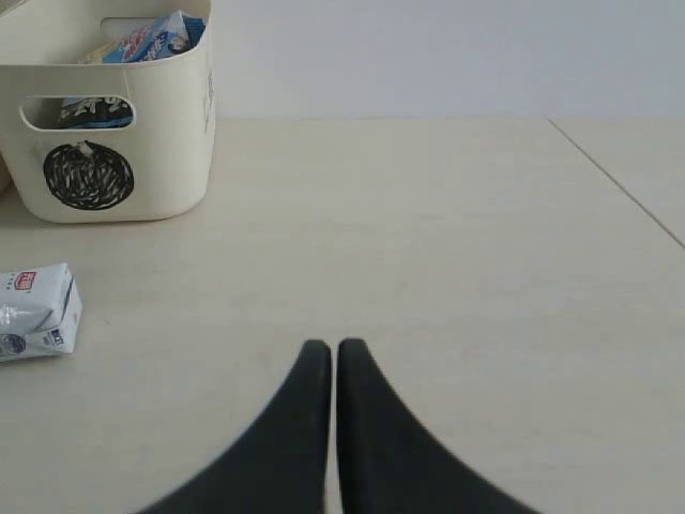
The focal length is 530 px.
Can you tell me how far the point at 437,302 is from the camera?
15.41 inches

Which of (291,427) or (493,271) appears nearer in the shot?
(291,427)

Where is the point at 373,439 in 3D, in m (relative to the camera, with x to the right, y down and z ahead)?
(0.005, 0.030, 0.077)

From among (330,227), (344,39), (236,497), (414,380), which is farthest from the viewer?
(344,39)

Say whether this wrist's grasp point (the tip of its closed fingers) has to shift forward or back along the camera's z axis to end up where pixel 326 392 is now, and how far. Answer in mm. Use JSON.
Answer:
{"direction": "back", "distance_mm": 27}

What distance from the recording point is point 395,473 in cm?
6.8

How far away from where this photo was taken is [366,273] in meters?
0.418

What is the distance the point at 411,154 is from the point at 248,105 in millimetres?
213

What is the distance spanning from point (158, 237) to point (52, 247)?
0.082 metres

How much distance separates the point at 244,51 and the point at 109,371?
40.9 cm

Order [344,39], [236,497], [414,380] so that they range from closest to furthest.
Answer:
[236,497], [414,380], [344,39]

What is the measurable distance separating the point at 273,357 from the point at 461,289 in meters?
0.154

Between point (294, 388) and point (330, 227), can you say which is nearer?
point (294, 388)

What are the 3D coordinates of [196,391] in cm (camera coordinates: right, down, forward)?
(-8.7, 9.6, 32.2)

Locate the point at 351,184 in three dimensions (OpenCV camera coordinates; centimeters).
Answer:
(1.2, -4.9, 53.4)

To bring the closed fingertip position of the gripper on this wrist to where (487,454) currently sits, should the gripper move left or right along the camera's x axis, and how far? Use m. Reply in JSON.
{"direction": "right", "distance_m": 0.081}

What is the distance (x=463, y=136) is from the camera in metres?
0.638

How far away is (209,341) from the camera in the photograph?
355 mm

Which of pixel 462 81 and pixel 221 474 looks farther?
pixel 462 81

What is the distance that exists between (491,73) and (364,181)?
0.792 feet

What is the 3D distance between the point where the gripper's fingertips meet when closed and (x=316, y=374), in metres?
0.023

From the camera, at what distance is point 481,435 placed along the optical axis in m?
0.301

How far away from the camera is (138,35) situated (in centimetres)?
54.5

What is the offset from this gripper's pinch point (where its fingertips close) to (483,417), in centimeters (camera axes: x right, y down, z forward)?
(8.4, 7.6, 19.1)

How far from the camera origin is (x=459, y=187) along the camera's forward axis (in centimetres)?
53.5

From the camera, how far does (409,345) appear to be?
0.356 metres

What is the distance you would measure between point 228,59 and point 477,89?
1.004 feet
